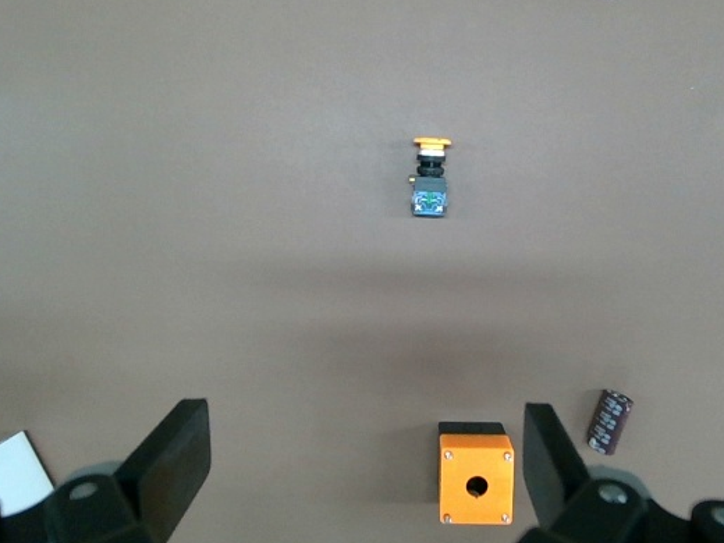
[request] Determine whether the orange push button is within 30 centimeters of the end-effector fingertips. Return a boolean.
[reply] False
